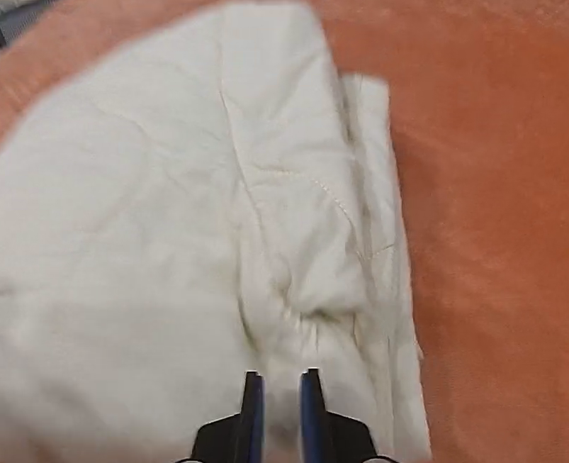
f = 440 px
<question>Give me the depth of the point at <139, 315>. Give it in centimeters.</question>
<answer>13.9 centimeters</answer>
<question>What is the Euclidean distance between the point at <144, 19> and the point at <158, 20> in centimeters?</question>
<answer>4.1 centimeters</answer>
<question>The point at <144, 19> vs the point at <524, 315>: is the first one nearer the camera?</question>
<answer>no</answer>
<question>Please tell me the depth of the point at <158, 20> as seen from the camera. Give it in centimeters.</question>
<answer>65.3 centimeters</answer>
<question>Estimate, in the real 3D scene, the distance from the point at <524, 315> to the point at <434, 8>. Give it in centimeters.</question>
<answer>49.4 centimeters</answer>
<question>How far would I have to move to get from the point at <273, 141> to the point at <338, 167> in a straight line in centimeters?</question>
<answer>3.0 centimeters</answer>
<question>In this picture, how far from the camera is the point at <273, 141> in centimeters?</question>
<answer>17.9 centimeters</answer>
<question>Say the depth of the point at <434, 8>. Give it in centimeters.</question>
<answer>54.2 centimeters</answer>
